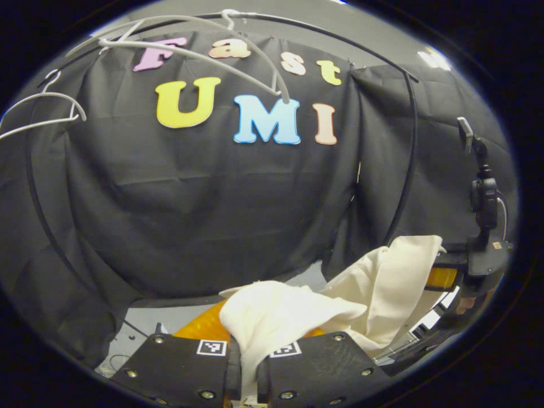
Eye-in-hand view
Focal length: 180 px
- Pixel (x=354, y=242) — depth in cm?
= 116.8
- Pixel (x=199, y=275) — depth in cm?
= 93.3
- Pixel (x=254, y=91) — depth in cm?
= 77.1
